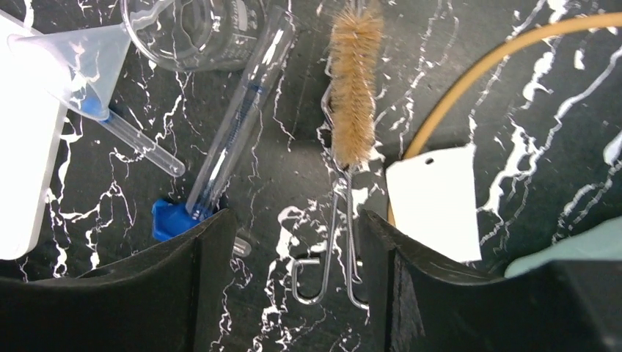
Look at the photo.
Relative to my gripper, is the blue cap @ (174,221) on the left or the right?
To line up with the blue cap @ (174,221), the gripper must shift left.
For this image, determine the depth of the blue cap @ (174,221). I need it in cm.
The distance between the camera and the blue cap @ (174,221) comes out to 22.0 cm.
